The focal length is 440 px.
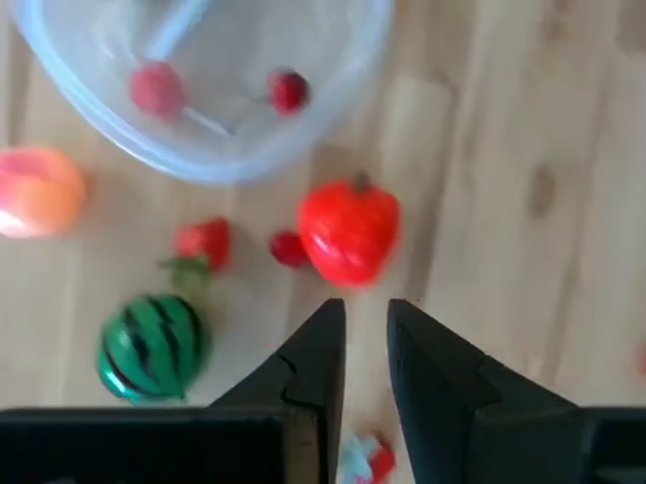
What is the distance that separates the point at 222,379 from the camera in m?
0.283

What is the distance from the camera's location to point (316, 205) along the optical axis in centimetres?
24.0

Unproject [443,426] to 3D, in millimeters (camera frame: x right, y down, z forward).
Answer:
(19, 30, 69)

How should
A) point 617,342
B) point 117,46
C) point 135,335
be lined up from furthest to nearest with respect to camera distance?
1. point 617,342
2. point 117,46
3. point 135,335

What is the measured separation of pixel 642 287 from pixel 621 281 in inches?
0.63

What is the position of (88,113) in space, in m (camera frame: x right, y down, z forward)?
(-0.143, -0.078, 0.268)

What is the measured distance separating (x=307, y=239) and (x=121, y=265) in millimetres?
124

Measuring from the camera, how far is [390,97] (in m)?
0.273

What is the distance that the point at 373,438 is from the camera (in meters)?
0.288

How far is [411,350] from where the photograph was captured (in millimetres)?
83

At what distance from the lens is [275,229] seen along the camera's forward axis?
27.7cm

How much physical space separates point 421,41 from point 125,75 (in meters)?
0.183

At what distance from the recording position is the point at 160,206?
0.902 feet

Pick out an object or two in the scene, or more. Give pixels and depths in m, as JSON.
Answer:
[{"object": "striped green ball", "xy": [152, 346], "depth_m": 0.224}, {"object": "small strawberry", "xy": [202, 242], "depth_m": 0.249}, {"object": "peach-coloured ball", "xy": [27, 191], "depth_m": 0.233}, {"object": "tupperware", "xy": [345, 81], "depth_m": 0.271}]

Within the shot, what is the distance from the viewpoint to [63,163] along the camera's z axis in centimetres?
23.9

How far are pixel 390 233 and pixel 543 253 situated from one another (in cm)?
11.6

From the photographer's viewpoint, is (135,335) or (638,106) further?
(638,106)

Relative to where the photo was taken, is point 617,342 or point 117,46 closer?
point 117,46
